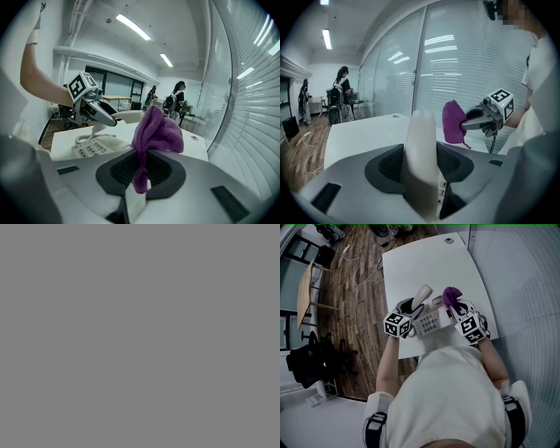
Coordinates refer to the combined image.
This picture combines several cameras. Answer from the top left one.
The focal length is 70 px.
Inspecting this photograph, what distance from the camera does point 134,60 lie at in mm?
3006

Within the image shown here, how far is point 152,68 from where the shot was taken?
4067mm

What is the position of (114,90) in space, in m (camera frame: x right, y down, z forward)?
(-1.261, -1.084, 3.306)

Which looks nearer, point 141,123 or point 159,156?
point 159,156

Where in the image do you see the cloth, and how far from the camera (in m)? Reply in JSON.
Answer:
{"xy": [156, 134], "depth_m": 0.103}

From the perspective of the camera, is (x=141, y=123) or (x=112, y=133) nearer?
(x=141, y=123)

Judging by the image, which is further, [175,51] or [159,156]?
[175,51]

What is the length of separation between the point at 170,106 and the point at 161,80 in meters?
3.627

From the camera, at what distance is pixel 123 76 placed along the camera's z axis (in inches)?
133.26

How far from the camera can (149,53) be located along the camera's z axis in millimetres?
3061

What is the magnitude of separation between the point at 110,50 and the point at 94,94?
3221mm

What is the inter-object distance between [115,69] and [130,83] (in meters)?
1.349

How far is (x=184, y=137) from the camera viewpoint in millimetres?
416

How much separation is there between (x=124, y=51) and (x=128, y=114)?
362.0cm

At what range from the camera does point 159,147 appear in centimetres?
9.3

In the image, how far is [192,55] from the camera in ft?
7.461

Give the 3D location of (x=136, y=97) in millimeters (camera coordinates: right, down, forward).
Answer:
(-257, -931, 4477)

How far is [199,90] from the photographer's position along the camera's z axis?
303.3 cm
